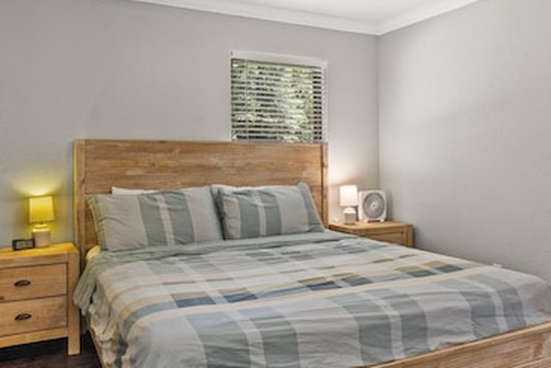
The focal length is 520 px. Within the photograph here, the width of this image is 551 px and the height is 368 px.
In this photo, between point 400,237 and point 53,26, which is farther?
point 400,237

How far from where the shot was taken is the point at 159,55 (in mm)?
3930

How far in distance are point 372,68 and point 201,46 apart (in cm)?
176

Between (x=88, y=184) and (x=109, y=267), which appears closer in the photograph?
(x=109, y=267)

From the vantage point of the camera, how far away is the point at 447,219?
429 centimetres

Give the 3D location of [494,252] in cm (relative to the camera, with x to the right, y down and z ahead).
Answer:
(161, 50, 389)

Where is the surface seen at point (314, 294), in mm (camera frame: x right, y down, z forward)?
(167, 474, 2271)

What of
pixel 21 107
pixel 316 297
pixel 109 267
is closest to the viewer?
pixel 316 297

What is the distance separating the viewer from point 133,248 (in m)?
3.23

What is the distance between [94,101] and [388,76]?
2.70m

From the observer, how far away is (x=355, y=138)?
192 inches

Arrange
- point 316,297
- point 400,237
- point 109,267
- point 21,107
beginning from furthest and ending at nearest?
point 400,237 → point 21,107 → point 109,267 → point 316,297

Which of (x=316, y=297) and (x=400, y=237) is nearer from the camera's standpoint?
(x=316, y=297)

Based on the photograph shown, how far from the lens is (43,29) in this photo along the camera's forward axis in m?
3.52

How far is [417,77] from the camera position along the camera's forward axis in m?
4.54

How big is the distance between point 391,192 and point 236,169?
1591 mm

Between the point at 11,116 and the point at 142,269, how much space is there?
158 cm

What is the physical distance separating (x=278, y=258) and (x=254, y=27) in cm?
220

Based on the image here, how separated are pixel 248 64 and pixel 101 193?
1640 mm

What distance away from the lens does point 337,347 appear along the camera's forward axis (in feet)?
6.57

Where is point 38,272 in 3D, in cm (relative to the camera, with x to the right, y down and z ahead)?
(-143, 53, 314)

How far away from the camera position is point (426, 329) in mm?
2189

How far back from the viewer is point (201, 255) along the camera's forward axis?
314 cm
